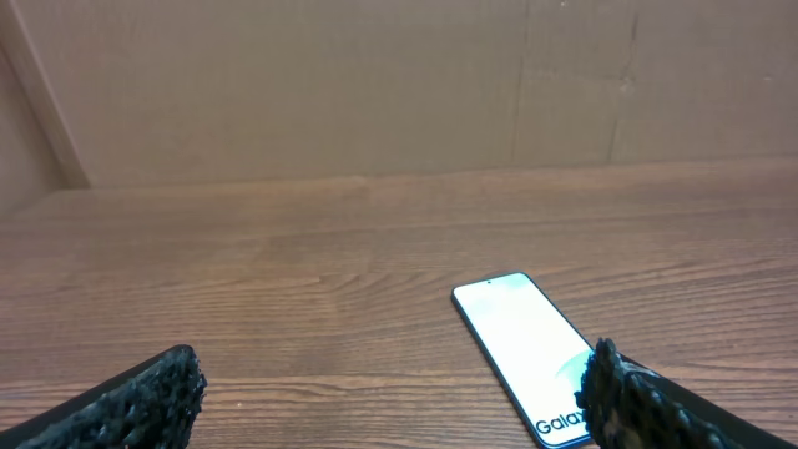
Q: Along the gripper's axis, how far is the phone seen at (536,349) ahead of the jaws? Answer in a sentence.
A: The approach depth from the fingertips to the phone seen at (536,349) is about 15.7 centimeters.
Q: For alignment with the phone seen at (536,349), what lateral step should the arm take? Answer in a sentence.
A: To line the gripper up with the phone seen at (536,349), it needs to move 10.1 centimeters to the right.
